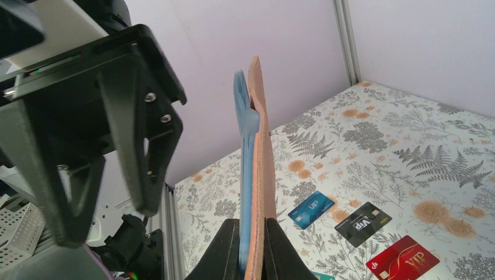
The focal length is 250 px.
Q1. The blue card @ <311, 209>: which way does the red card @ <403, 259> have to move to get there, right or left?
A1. left

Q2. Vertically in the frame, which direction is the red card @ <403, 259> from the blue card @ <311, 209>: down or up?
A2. down

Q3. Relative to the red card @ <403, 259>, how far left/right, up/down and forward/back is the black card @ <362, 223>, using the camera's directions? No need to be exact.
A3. 3 cm to the left, 3 cm up and 7 cm forward

